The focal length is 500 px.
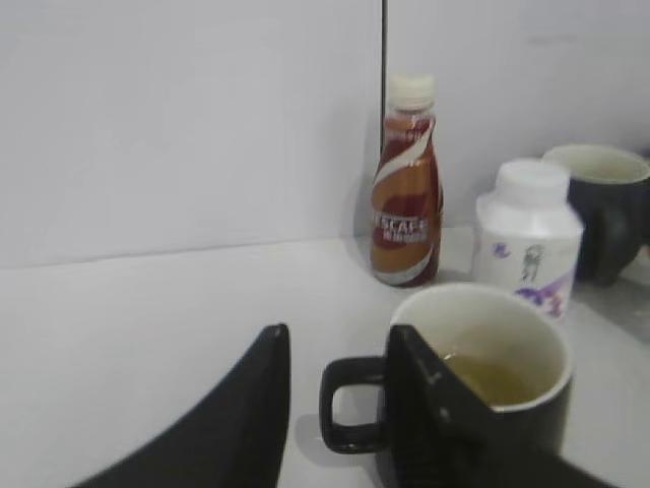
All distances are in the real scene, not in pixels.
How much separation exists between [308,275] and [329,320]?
6.3 cm

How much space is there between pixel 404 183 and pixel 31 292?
0.316 m

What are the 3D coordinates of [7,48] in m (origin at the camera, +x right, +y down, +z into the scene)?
(-0.232, -0.131, 0.368)

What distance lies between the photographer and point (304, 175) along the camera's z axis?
0.442m

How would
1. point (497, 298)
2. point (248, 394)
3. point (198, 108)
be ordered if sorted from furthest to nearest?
point (198, 108) > point (497, 298) > point (248, 394)

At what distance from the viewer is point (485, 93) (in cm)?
43.2

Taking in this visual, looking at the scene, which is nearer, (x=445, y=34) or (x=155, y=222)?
(x=445, y=34)

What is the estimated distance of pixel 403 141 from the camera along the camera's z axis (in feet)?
1.173

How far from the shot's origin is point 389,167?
0.368 m

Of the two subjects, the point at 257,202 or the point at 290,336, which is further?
the point at 257,202

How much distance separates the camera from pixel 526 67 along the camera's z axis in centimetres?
42.6

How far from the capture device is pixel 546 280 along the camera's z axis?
0.298 m

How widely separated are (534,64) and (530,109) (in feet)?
0.127

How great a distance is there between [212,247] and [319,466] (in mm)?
248

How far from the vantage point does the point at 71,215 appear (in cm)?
43.4

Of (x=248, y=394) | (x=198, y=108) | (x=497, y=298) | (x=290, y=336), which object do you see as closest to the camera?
(x=248, y=394)

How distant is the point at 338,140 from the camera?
431mm

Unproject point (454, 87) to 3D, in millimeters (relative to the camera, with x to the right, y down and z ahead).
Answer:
(110, -118, 427)

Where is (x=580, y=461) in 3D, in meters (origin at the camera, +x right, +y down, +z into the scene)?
(0.134, 0.123, 0.264)

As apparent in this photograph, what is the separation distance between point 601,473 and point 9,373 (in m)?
0.362

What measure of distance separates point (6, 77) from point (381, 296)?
32.9 centimetres

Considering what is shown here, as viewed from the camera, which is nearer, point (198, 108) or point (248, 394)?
point (248, 394)

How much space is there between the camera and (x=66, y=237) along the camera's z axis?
44.3cm
